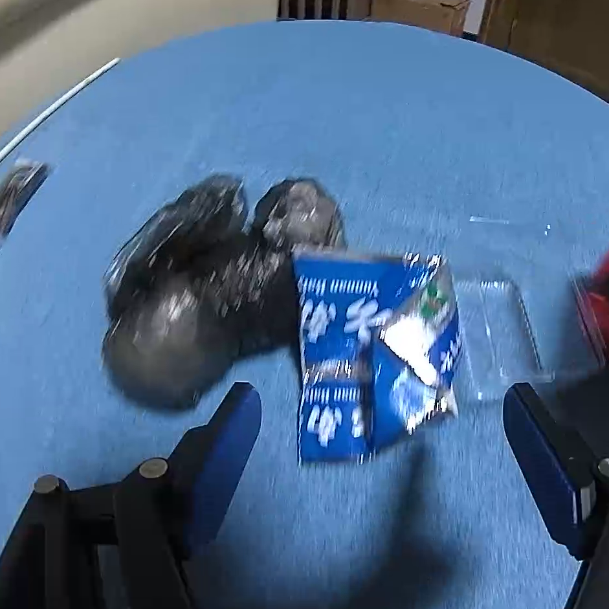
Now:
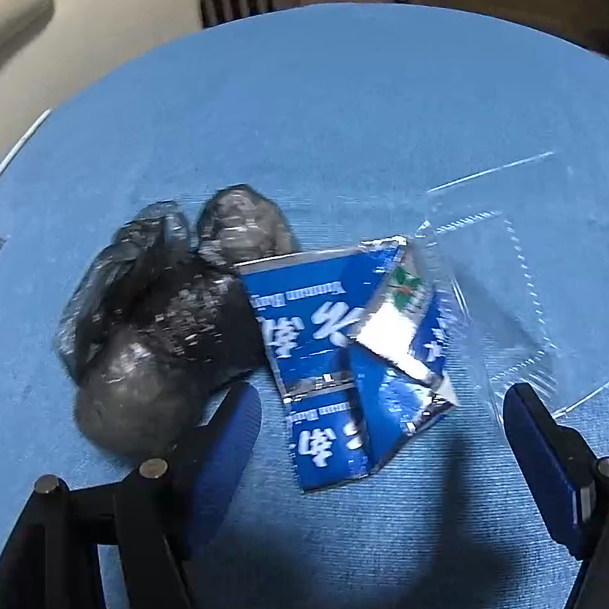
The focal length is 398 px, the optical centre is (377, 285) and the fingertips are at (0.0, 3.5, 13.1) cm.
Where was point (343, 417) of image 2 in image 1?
[353, 406]
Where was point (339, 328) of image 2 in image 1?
[367, 324]
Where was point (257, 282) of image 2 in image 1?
[306, 267]
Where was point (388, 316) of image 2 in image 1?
[413, 323]
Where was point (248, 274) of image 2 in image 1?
[300, 258]
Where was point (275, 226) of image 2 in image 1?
[331, 222]
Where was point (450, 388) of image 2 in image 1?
[453, 399]
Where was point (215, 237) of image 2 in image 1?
[277, 219]
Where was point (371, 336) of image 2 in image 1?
[394, 338]
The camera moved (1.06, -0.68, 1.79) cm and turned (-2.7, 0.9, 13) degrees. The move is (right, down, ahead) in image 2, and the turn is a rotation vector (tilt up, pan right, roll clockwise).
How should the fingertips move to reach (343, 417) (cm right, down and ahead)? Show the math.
In image 1: (353, 406)
Lens distortion: small
Corrected for the turn = (353, 406) rotated by (2.7, -0.9, -13) degrees = (373, 389)
Parallax in x = 373 − 343 = 30 px
Pixels from centre = 373 − 377 = -4 px
Depth = (focal length × move right − pixels from centre × move ahead) ÷ parallax = (398 × 1.06 − (-4) × 1.79) ÷ 30 = (421.88 − (-7.16)) ÷ 30 = 429.04 ÷ 30 = 14.3 cm
Right of the camera ≈ -1.3 cm
Down from the camera ≈ 5.0 cm
From the fingertips = (right, down, depth) − fingertips = (-1.3, 5.0, 14.3) − (0.0, 3.5, 13.1) = (-1.3, 1.5, 1.2) cm
Between the fingers? maybe
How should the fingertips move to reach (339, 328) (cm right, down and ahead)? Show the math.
In image 1: (367, 324)
Lens distortion: small
Corrected for the turn = (367, 324) rotated by (2.7, -0.9, -13) degrees = (368, 307)
Parallax in x = 368 − 339 = 29 px
Pixels from centre = 368 − 377 = -9 px
Depth = (focal length × move right − pixels from centre × move ahead) ÷ parallax = (398 × 1.06 − (-9) × 1.79) ÷ 29 = (421.88 − (-16.11)) ÷ 29 = 437.99 ÷ 29 = 15.1 cm
Right of the camera = (x − centre x) × depth ÷ focal length = (339 − 377) × 15.1 ÷ 398 = -1.4 cm
Down from the camera = (y − centre y) × depth ÷ focal length = (328 − 285) × 15.1 ÷ 398 = 1.6 cm
From the fingertips = (right, down, depth) − fingertips = (-1.4, 1.6, 15.1) − (0.0, 3.5, 13.1) = (-1.4, -1.9, 2.0) cm
Between the fingers? no
